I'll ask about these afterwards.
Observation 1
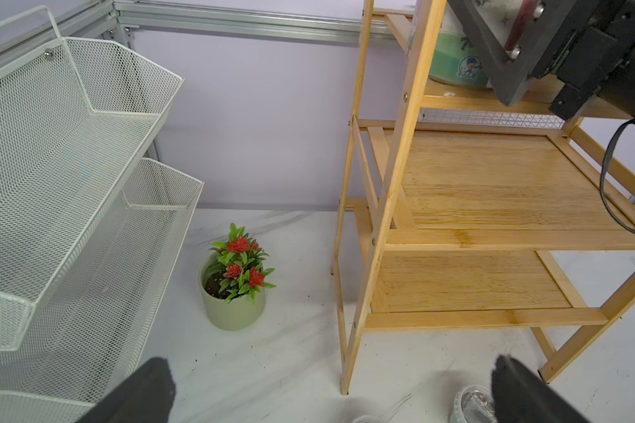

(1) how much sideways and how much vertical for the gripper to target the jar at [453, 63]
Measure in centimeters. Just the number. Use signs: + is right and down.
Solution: +8.2, -5.4
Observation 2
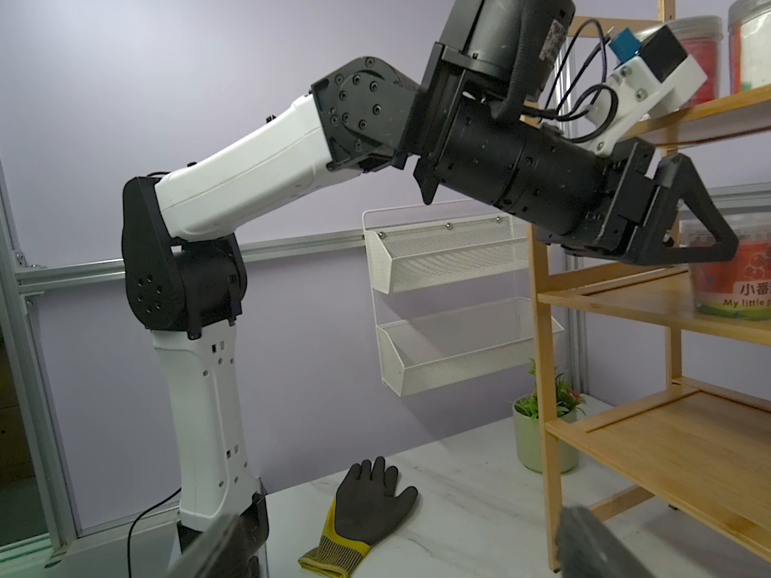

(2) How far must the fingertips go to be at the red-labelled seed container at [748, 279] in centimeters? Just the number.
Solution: 34.0
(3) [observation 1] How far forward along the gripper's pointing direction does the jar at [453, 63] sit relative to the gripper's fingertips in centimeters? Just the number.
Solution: 18.4
